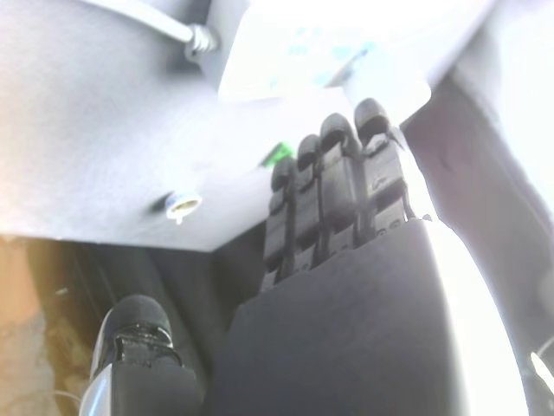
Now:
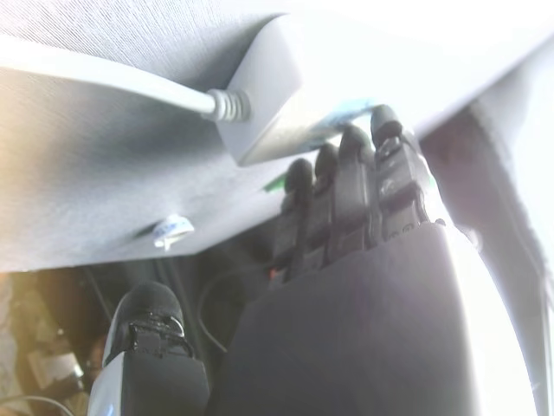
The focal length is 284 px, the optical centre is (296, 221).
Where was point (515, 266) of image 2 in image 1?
[521, 227]
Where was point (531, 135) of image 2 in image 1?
[512, 92]
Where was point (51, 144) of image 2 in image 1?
[79, 82]
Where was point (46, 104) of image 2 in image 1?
[75, 41]
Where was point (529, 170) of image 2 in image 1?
[518, 128]
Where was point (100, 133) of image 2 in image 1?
[113, 75]
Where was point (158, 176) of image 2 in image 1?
[162, 131]
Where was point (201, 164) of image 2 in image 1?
[197, 121]
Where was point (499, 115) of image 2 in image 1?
[480, 79]
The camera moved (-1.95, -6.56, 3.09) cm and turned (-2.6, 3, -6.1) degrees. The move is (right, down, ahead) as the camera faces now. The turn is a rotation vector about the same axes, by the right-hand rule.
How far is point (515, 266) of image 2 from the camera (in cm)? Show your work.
Same point in image 1: (521, 227)
Lens distortion: small
Without the rotation = (521, 227) rotated by (2.6, -3, 6.1) degrees = (496, 236)
Disparity in y = 236 - 266 = -30 px
Pixels from centre = 236 - 221 = 15 px
Depth = (focal length * move down - pixels from centre * move ahead) / disparity = (284 * (-6.56) - 15 * 3.09) / (-30) = (-1863.04 - 46.35) / (-30) = -1909.39 / (-30) = 63.6 cm
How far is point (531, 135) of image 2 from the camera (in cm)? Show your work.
Same point in image 1: (512, 92)
Lens distortion: small
Without the rotation = (512, 92) rotated by (2.6, -3, 6.1) degrees = (506, 104)
Disparity in y = 104 - 135 = -31 px
Pixels from centre = 104 - 221 = -117 px
Depth = (focal length * move down - pixels from centre * move ahead) / disparity = (284 * (-6.56) - (-117) * 3.09) / (-31) = (-1863.04 - (-361.53)) / (-31) = -1501.51 / (-31) = 48.4 cm
